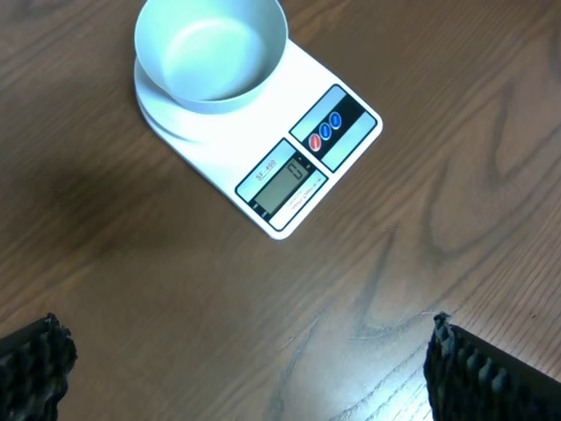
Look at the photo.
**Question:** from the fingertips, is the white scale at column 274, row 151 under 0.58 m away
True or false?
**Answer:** true

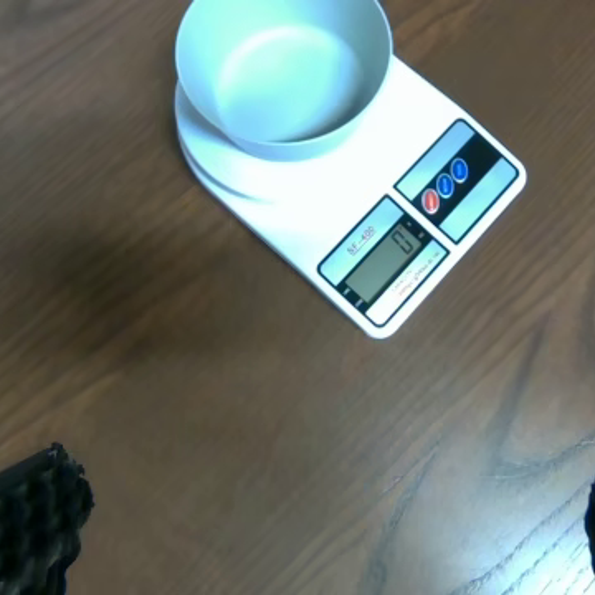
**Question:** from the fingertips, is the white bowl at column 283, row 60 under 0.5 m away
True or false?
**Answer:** true

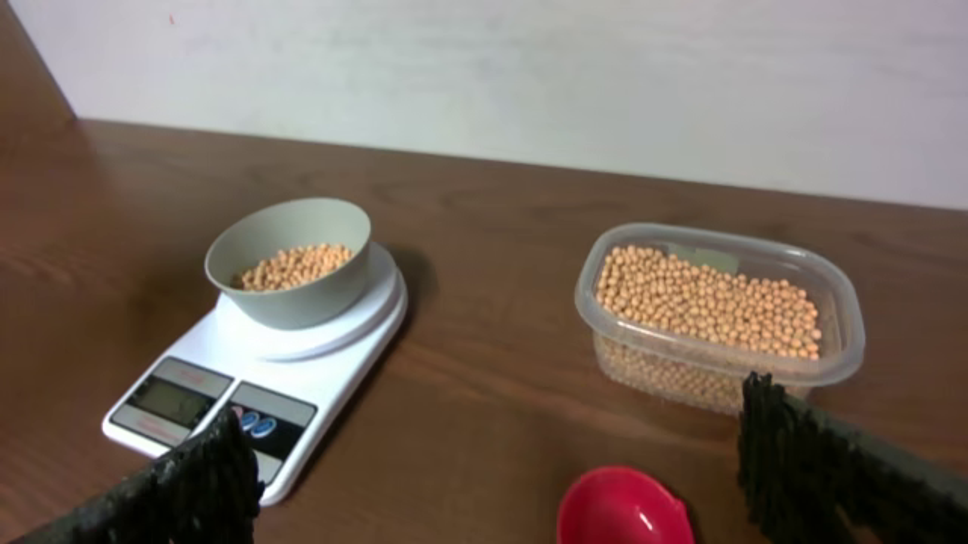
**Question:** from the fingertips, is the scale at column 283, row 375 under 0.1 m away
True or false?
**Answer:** false

